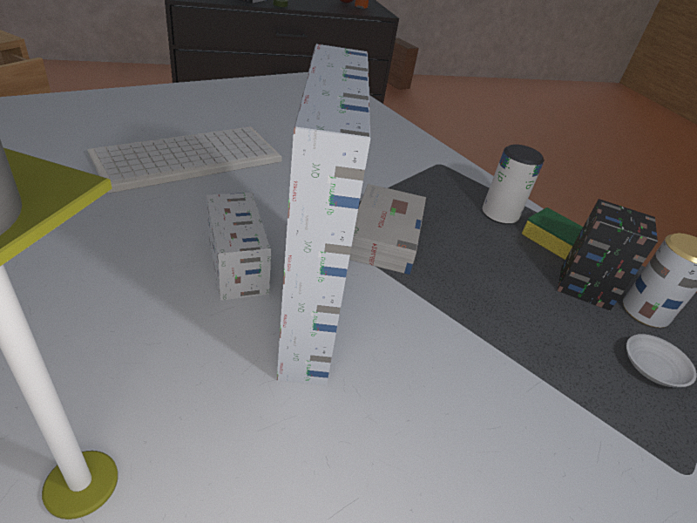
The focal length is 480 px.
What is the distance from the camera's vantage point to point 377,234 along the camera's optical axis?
26.85 inches

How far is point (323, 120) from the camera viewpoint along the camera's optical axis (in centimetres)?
35.2

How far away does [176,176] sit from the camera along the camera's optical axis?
0.790m

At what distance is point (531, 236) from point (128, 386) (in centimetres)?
63.8

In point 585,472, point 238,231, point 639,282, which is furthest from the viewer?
point 639,282

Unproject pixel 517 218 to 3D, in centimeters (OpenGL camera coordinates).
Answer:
(29.1, 7.5, -82.8)

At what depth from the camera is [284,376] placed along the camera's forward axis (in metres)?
0.517

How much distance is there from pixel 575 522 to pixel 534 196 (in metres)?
2.241

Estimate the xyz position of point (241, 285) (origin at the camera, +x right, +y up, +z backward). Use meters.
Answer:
(-0.133, -0.030, -0.596)

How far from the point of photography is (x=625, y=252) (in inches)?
24.98

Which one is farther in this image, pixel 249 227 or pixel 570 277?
pixel 570 277

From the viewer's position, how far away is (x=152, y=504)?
0.408 meters

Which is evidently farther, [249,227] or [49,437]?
[249,227]

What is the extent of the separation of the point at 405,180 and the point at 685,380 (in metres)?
0.531

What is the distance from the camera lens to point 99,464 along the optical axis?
0.420 metres

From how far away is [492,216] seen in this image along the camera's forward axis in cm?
82.8

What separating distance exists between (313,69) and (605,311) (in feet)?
1.751
